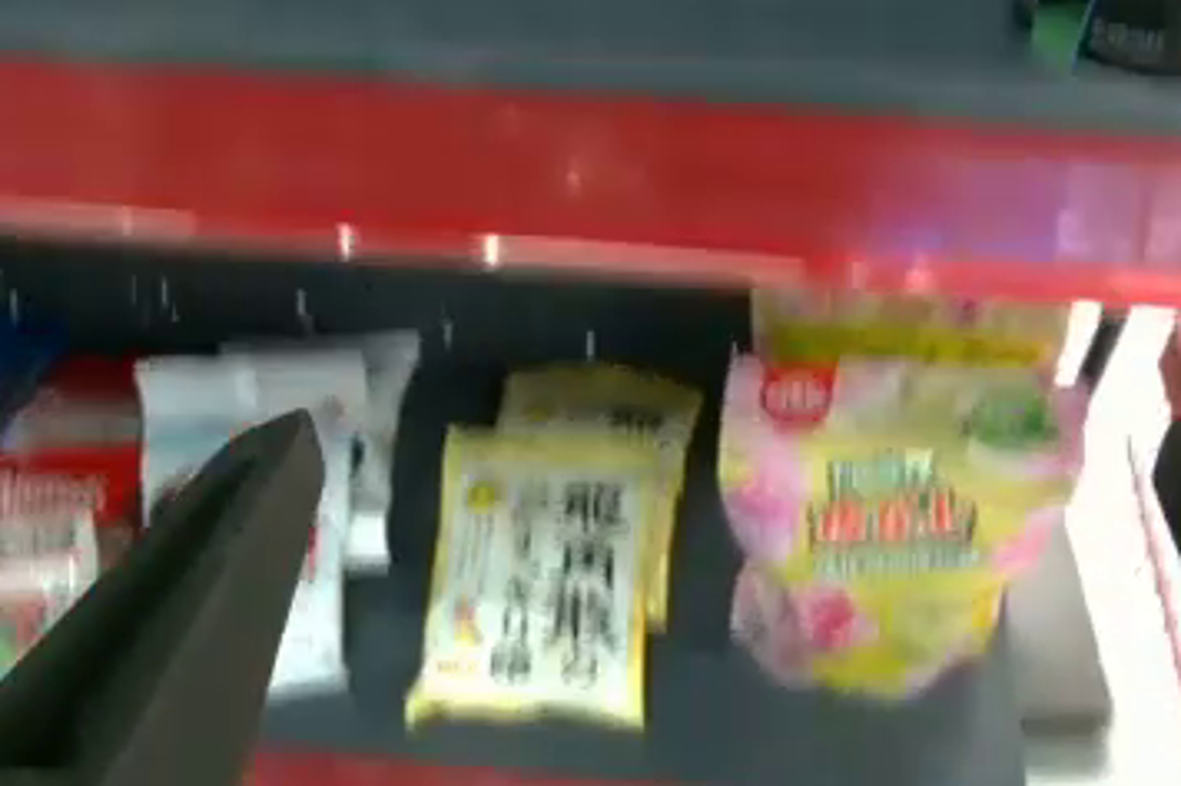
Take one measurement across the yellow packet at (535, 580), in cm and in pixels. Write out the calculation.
Actual span ≈ 12.1 cm
Edge pixels: (434, 572), (639, 590)
Span in the image = √((639 − 434)² + (590 − 572)²) = 206 px
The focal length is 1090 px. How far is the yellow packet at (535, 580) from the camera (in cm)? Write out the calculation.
Depth = focal length × actual span / span in the image = 1090 × 12.1 / 206 = 64.0 cm
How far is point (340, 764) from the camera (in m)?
0.60
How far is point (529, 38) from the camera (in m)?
0.26
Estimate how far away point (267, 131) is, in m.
0.26
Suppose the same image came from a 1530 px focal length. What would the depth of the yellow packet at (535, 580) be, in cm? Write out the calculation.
Depth = focal length × actual span / span in the image = 1530 × 12.1 / 206 = 89.9 cm
